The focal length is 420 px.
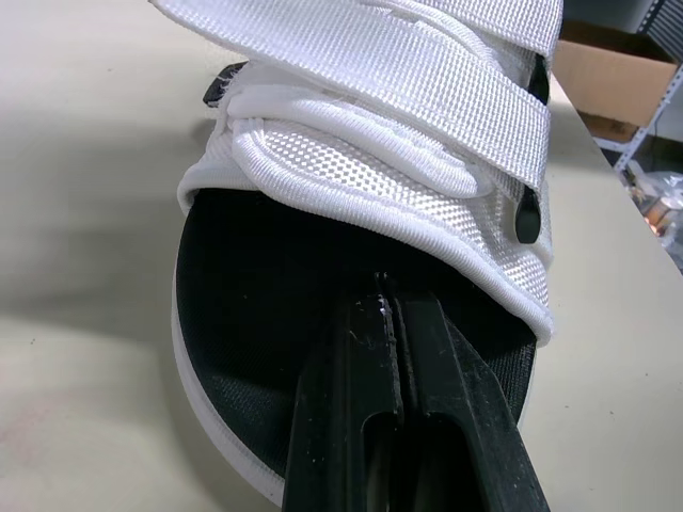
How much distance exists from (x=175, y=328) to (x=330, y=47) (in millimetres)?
70

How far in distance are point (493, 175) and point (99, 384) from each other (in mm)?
108

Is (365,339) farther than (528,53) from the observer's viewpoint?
No

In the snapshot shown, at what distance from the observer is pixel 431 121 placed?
8.5 centimetres

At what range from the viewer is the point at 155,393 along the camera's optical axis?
10.5cm

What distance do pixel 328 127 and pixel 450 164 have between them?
0.086 feet

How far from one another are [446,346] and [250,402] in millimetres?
43

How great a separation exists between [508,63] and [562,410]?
0.098 meters

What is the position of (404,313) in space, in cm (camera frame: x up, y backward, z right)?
(-1.0, -7.3, 1.0)

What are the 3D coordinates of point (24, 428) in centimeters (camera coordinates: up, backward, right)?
(-4.0, -9.5, -7.5)

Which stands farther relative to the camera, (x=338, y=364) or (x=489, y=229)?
(x=489, y=229)

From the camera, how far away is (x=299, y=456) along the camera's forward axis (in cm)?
5.3

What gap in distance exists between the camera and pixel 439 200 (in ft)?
0.282

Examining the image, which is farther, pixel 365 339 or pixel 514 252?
pixel 514 252

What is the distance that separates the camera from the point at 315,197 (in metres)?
0.079

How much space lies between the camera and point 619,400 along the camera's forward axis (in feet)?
0.415

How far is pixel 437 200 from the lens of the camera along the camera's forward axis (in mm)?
86

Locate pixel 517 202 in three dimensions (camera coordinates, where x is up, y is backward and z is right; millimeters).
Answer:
(12, -93, 38)

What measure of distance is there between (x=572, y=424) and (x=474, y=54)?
10.5 centimetres

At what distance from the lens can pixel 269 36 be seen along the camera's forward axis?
0.275 feet

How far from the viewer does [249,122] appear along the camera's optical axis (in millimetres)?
90
